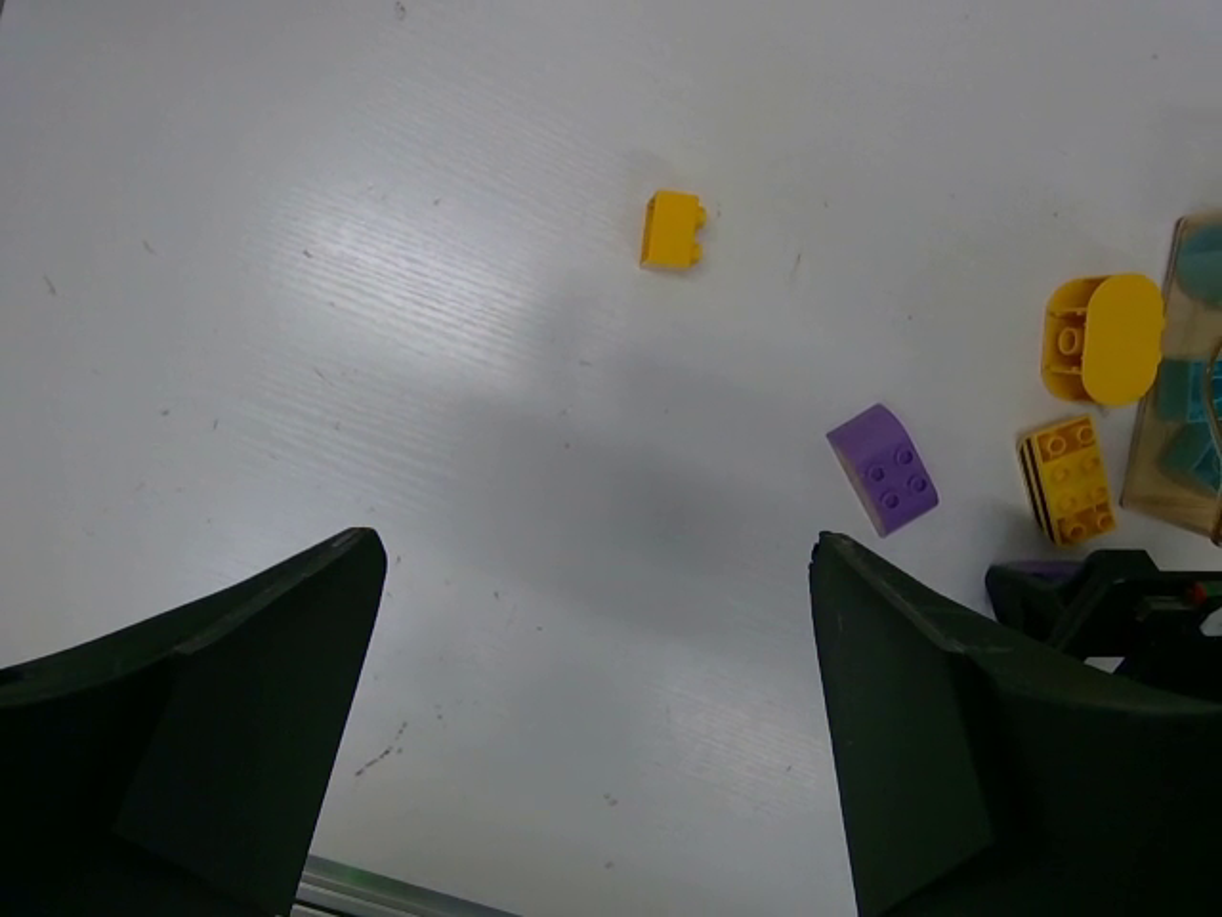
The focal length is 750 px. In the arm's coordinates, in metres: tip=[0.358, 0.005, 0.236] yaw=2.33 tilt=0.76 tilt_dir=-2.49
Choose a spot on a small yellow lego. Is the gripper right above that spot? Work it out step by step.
Small yellow lego: at (676, 214)
Where the gripper would land: (553, 440)
Gap right in the image: about 0.053 m
Gap up in the image: about 0.103 m
Image right, in the arm's axes = (cos(yaw), sin(yaw)) = (cos(2.33), sin(2.33)) = (-0.688, 0.725)
Image up, in the arm's axes = (-sin(yaw), cos(yaw)) = (-0.725, -0.688)
Move = gap right * image right + gap up * image up = 0.053 * (-0.688, 0.725) + 0.103 * (-0.725, -0.688) = (-0.111, -0.032) m
New position = tip + move = (0.358, 0.005) + (-0.111, -0.032) = (0.247, -0.027) m
Length of the move = sqrt((-0.111)^2 + (-0.032)^2) = 0.116 m
Lined up (within 0.02 m)? 0.116 >= 0.02, so no
